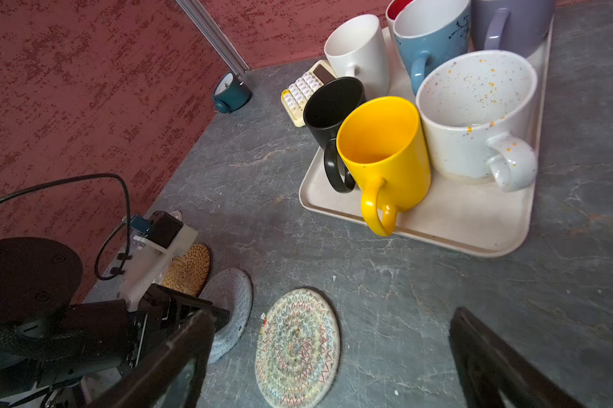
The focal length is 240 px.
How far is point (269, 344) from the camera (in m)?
0.274
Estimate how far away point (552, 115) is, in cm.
26.3
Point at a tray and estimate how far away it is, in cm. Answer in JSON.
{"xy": [474, 220], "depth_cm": 24.4}
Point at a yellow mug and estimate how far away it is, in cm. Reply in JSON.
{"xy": [381, 141], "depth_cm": 28.1}
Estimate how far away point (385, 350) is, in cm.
22.7
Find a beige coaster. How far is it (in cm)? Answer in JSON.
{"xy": [297, 355], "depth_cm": 25.5}
